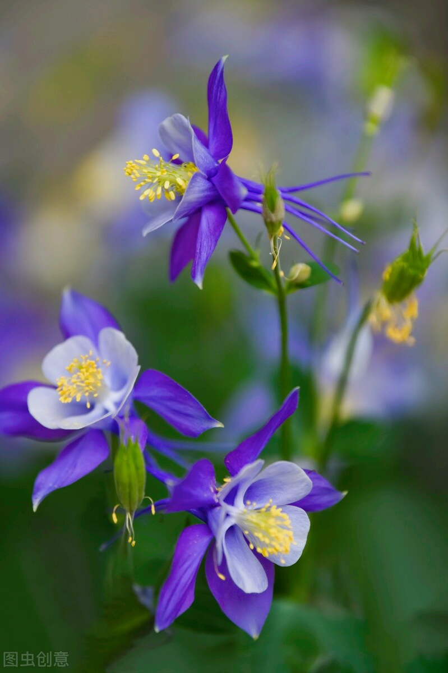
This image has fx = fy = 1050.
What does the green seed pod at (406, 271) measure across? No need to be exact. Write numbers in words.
one centimetre
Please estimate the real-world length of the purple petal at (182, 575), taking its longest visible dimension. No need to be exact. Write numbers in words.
three centimetres
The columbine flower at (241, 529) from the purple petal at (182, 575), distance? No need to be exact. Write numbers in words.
two centimetres
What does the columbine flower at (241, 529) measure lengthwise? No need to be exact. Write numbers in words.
six centimetres
